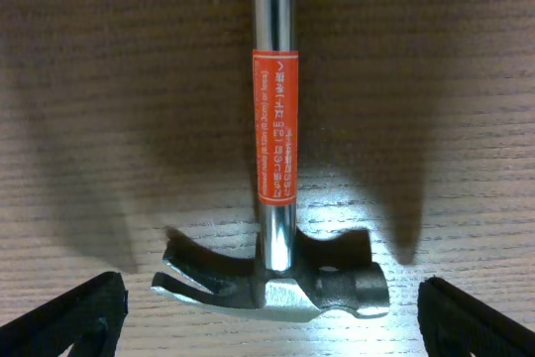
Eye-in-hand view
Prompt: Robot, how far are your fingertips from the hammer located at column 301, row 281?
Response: 1.2 cm

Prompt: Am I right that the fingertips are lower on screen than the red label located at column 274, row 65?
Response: yes

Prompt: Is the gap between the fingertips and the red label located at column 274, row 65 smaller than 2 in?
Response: no

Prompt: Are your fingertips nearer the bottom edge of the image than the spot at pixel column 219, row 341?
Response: no

